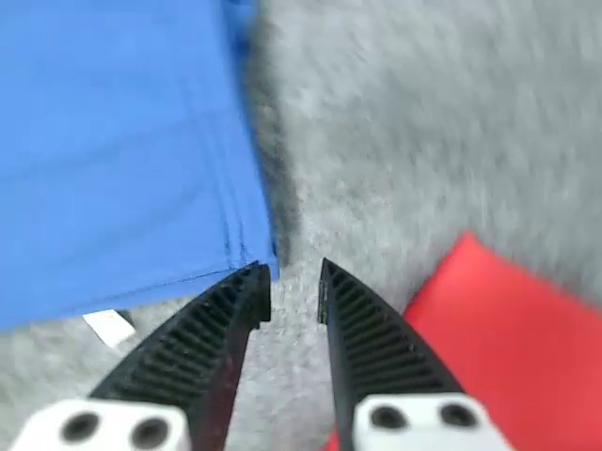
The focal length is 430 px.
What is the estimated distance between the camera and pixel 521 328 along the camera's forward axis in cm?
17.8

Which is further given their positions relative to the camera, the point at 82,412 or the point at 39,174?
the point at 39,174

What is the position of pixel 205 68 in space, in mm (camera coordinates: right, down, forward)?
(-34, -57, 161)

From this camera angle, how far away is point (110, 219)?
0.175 meters

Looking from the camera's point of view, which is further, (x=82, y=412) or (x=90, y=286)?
(x=90, y=286)

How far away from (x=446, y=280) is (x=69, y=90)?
0.546 ft

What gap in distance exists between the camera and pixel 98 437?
0.071 metres

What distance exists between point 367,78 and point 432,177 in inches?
1.83

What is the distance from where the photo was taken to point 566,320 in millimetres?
177

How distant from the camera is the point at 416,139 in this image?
16.7cm

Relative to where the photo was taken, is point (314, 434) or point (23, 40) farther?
point (314, 434)

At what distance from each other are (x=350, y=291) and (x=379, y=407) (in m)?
0.042

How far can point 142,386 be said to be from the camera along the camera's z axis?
3.29 inches

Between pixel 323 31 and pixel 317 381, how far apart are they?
147 mm

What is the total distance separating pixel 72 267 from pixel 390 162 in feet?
0.455

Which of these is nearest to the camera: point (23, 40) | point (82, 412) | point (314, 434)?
point (82, 412)

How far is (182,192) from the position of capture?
17.2 centimetres

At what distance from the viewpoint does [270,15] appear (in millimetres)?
157

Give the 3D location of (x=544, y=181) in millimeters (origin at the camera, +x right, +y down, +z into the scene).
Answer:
(99, -15, 171)

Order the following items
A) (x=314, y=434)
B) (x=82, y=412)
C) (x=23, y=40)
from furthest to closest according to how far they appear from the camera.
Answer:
(x=314, y=434), (x=23, y=40), (x=82, y=412)

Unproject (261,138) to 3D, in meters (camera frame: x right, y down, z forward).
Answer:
(-0.014, -0.032, 0.168)

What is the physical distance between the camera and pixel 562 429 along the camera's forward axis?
188 millimetres

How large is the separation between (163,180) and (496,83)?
5.27 inches
